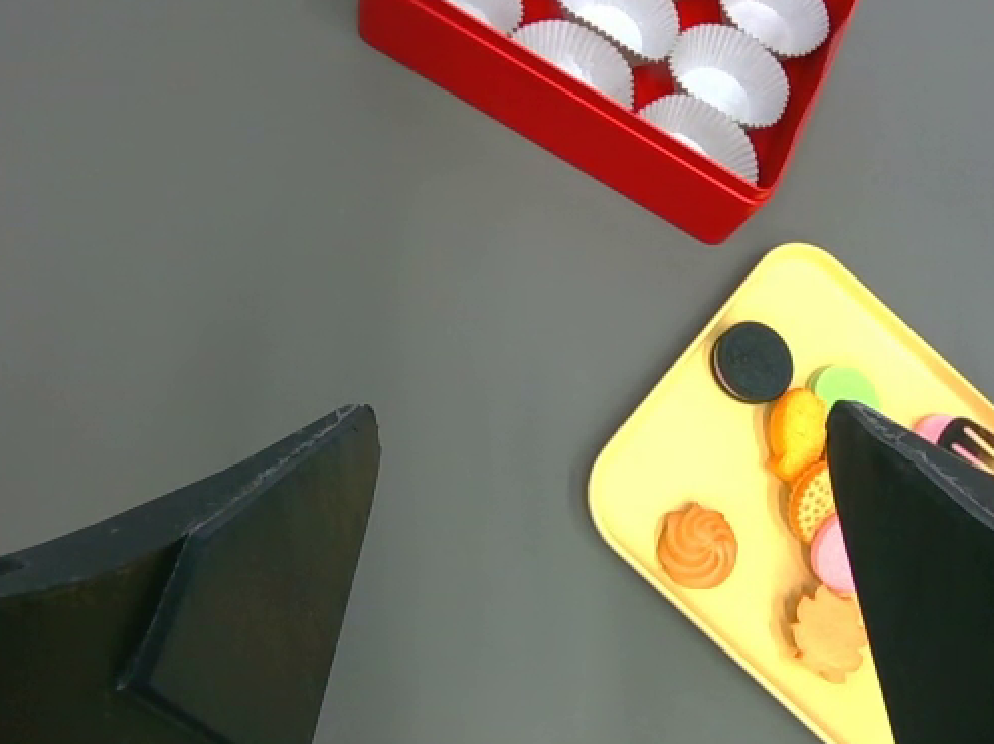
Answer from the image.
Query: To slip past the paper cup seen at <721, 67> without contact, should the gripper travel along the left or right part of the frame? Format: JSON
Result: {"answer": "left"}
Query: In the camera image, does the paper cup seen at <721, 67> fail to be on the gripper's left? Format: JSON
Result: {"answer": "yes"}
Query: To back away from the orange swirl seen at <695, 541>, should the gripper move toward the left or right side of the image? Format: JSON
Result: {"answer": "left"}
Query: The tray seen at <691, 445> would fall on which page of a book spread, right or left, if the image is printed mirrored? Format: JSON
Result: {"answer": "left"}
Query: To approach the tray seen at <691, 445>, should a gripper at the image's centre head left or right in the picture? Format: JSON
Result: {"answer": "right"}
